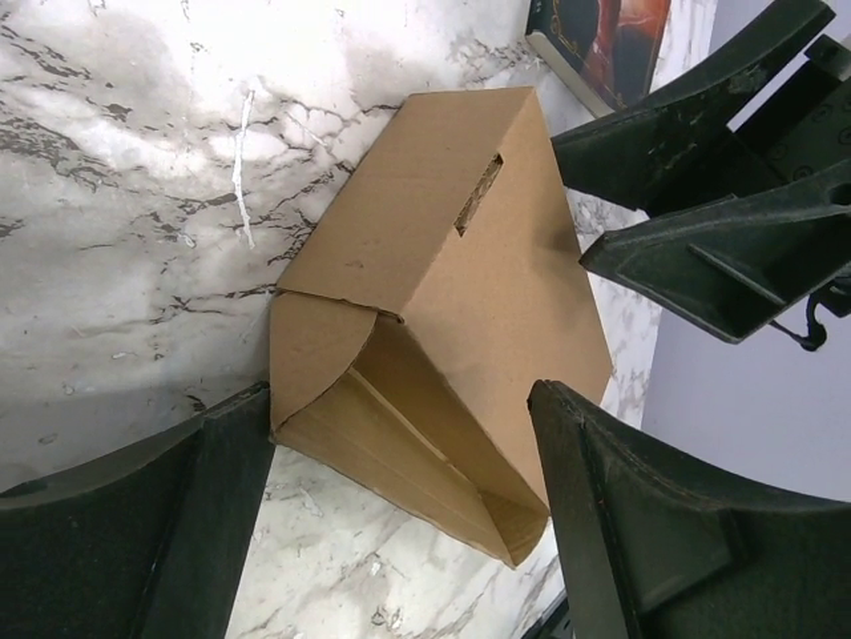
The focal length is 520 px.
If a perception system reported the dark book seen at <599, 45>'s side relative to the gripper in the camera view without error, which side would it report, left or right? -> right
If a tag for the gripper must sit beside it facing away from the dark book seen at <599, 45>, should it go on the gripper's right or left side? -> left
